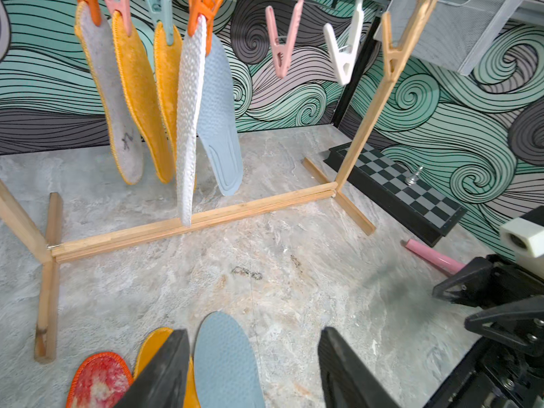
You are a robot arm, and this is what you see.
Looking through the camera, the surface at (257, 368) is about 31 centimeters away.
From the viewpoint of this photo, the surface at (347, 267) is 47 centimeters away.
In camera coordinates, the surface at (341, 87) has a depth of 94 centimeters.
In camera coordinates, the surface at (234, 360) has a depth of 31 centimeters.
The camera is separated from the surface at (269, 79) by 73 centimeters.
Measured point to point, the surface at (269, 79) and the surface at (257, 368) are 72 centimeters apart.
